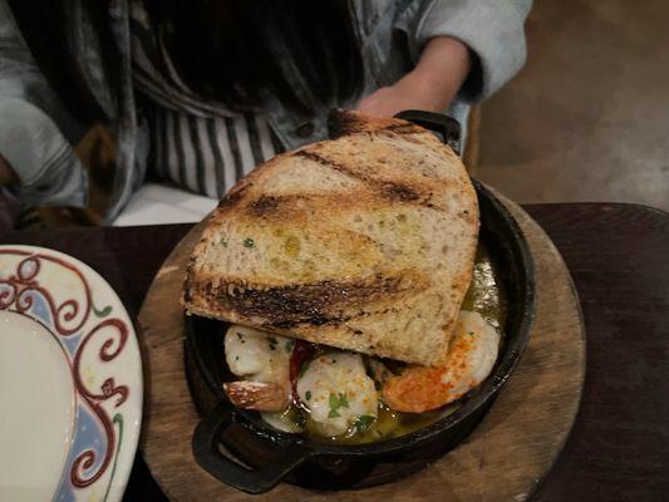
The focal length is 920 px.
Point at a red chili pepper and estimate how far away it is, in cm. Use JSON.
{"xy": [298, 365], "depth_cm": 46.0}
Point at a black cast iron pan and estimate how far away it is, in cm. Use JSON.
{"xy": [370, 457], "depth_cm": 41.8}
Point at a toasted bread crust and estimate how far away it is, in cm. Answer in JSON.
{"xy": [344, 242], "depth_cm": 45.8}
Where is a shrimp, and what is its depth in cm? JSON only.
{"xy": [449, 377], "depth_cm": 43.7}
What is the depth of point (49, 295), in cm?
53.2
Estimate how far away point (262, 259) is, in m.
0.463
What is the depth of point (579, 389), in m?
0.480
